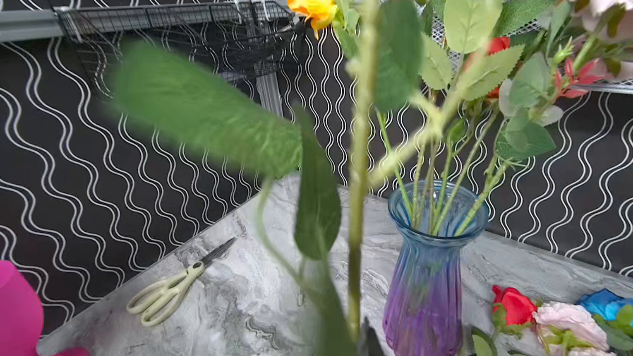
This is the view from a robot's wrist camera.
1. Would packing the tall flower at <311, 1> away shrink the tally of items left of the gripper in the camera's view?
Yes.
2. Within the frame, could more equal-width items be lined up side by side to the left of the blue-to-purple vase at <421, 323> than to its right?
Yes.
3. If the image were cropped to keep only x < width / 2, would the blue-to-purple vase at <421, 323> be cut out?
Yes.
